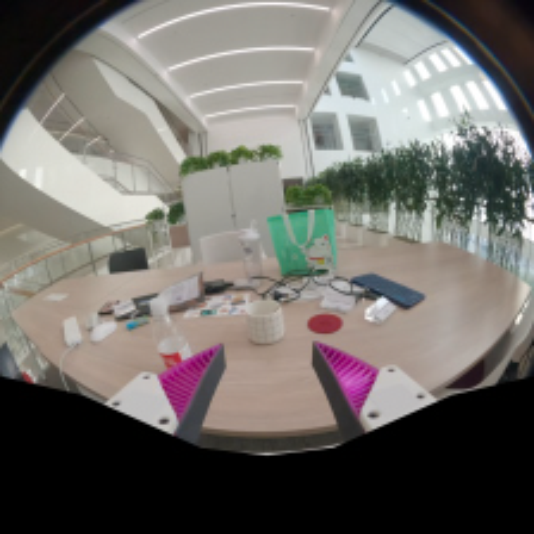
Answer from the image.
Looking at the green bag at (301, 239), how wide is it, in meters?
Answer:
The physical width of the green bag at (301, 239) comes out to 0.239 meters.
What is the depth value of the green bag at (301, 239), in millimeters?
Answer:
The green bag at (301, 239) lies at roughly 802 millimeters from the camera.
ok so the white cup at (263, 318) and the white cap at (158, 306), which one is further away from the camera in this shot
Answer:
Of the white cup at (263, 318) and the white cap at (158, 306), the more remote from the camera is the white cup.
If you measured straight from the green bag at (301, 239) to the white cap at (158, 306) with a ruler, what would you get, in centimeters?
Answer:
Straight-line distance, the green bag at (301, 239) to the white cap at (158, 306): 60.0 centimeters.
